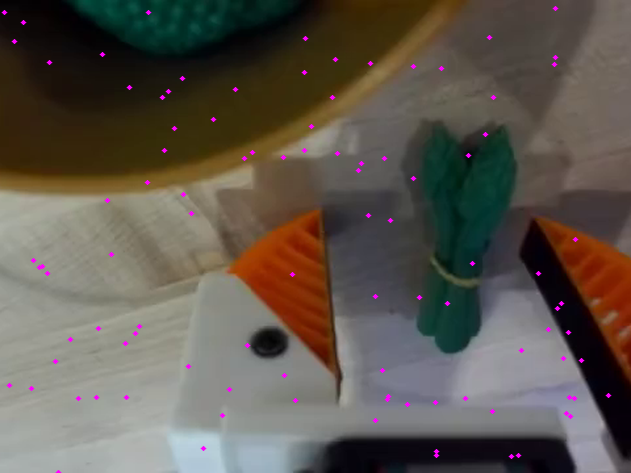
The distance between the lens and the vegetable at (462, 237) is 0.182 m.
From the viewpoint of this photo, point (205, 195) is 0.191 m away.
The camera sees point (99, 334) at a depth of 0.223 m.
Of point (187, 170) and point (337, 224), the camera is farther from point (337, 224).
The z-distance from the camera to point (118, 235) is 0.199 m.
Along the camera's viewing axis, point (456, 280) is 0.187 m out.
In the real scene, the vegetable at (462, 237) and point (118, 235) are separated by 0.139 m, point to point.
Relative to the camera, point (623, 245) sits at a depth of 0.207 m.
